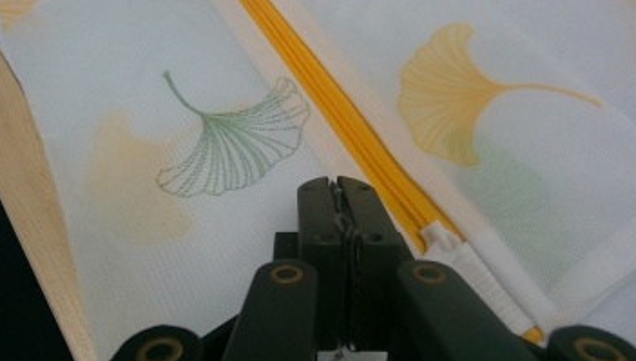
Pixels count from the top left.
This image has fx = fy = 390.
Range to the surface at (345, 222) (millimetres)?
Somewhere near 78 mm.
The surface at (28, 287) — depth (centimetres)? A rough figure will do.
It's 11 cm away.
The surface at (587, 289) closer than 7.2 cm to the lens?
no
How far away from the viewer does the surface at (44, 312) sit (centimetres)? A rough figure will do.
Around 11 cm.
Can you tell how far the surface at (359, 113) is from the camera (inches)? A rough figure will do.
The surface at (359, 113) sits about 5 in away.
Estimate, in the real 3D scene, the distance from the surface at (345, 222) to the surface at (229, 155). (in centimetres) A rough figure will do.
I get 6 cm.
